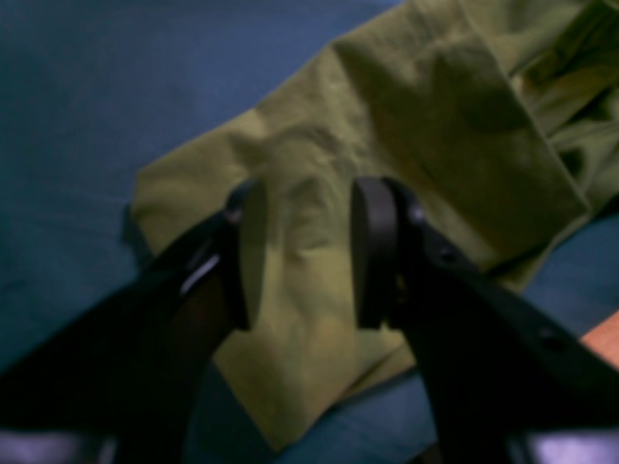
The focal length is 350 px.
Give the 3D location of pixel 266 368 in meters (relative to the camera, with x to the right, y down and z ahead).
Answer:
(-0.023, 0.072, 0.186)

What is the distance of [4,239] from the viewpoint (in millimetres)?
211

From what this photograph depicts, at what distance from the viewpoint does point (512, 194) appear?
18.9 cm

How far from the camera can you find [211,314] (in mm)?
87

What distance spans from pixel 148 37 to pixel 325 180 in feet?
0.47

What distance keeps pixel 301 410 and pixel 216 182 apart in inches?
5.25

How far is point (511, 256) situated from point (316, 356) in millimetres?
125

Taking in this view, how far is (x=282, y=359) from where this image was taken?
18.7 centimetres

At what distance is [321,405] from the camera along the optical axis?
0.606 feet

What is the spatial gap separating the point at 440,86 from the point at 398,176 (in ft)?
0.18

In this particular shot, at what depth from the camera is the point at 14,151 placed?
216 millimetres

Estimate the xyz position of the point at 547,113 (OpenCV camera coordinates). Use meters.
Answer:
(0.140, -0.070, 0.201)

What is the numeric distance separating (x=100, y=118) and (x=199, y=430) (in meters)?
0.19

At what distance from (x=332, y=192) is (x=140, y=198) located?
0.11m

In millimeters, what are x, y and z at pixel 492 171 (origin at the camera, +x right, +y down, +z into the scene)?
(102, -33, 191)

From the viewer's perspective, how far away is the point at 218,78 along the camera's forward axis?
218 mm

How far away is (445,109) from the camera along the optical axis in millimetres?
195

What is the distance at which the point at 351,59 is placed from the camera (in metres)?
0.20
